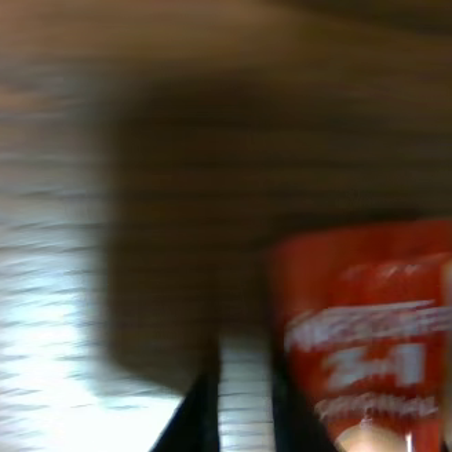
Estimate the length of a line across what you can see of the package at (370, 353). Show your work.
Actual size ≈ 3.3 cm
Opposite edges: (282, 345), (446, 360)
Size in the image = √((446 - 282)² + (360 - 345)²) = 165 px
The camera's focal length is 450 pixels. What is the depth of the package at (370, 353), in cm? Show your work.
Distance from the camera = focal length × actual size / size in the image = 450 × 3.3 / 165 = 9.0 cm
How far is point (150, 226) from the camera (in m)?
0.09
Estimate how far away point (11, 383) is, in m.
0.09
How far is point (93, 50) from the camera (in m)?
0.08
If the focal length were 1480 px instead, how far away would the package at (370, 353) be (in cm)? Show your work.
Distance from the camera = focal length × actual size / size in the image = 1480 × 3.3 / 165 = 29.6 cm
